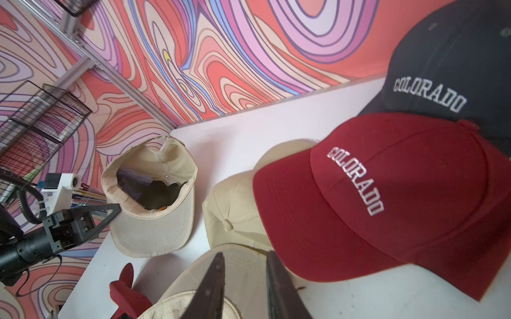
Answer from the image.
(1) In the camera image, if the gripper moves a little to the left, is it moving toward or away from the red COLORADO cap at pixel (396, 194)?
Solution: Away from.
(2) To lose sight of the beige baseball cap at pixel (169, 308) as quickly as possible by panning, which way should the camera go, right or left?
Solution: Right.
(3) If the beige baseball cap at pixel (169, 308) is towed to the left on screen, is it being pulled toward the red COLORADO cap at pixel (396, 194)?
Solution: No.
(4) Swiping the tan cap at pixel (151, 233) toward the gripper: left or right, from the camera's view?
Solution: Right.
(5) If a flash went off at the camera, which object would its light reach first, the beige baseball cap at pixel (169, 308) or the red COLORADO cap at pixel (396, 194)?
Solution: The red COLORADO cap.
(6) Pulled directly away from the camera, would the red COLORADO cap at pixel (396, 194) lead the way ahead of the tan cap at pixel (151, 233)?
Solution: No.
